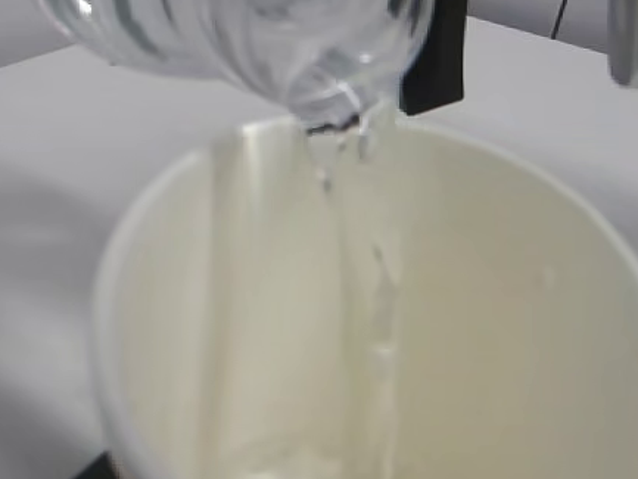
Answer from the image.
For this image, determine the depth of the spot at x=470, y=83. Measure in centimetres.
The spot at x=470, y=83 sits about 51.1 centimetres away.

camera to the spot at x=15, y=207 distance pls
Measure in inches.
12.5 inches.

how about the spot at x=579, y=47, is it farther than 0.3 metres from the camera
Yes.

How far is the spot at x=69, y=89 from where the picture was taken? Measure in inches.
16.7 inches or so.

